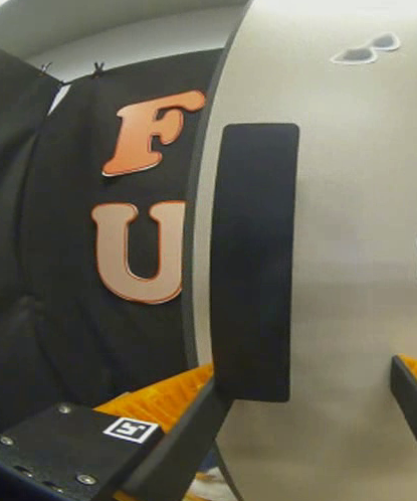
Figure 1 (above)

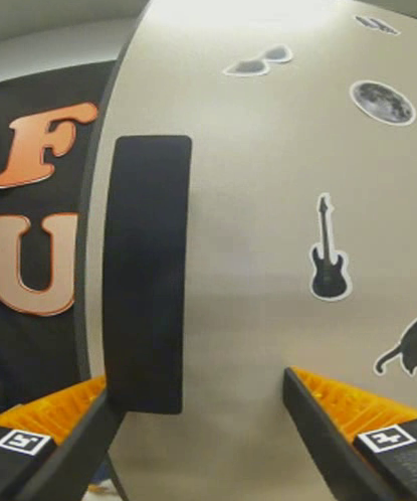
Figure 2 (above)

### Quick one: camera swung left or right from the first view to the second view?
right

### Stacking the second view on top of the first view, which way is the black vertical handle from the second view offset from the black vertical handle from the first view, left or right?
left

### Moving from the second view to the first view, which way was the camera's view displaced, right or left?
left

